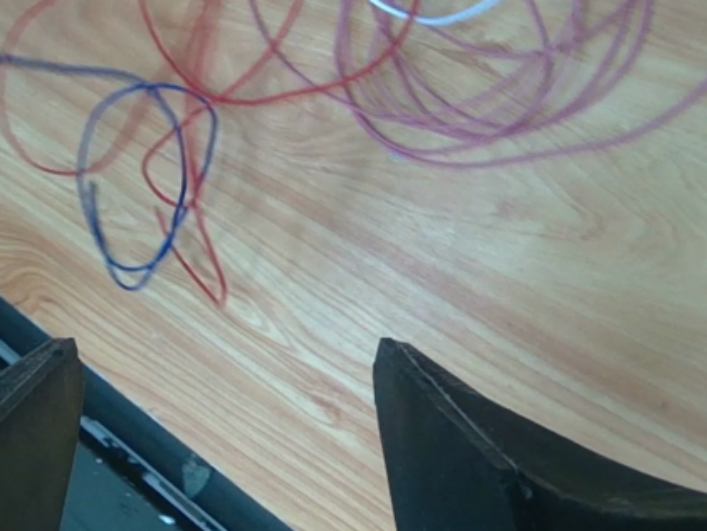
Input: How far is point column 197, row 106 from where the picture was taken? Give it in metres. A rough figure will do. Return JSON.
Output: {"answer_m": 0.31}
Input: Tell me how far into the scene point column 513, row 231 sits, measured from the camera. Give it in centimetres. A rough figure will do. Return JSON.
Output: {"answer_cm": 26}
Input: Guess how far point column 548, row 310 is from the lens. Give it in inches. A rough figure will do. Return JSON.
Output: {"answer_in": 10}
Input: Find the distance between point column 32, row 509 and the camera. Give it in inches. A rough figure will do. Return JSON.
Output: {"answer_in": 4}
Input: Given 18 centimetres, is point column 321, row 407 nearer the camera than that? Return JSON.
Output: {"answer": false}
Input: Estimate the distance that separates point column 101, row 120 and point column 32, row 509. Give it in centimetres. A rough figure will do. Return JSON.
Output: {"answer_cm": 26}
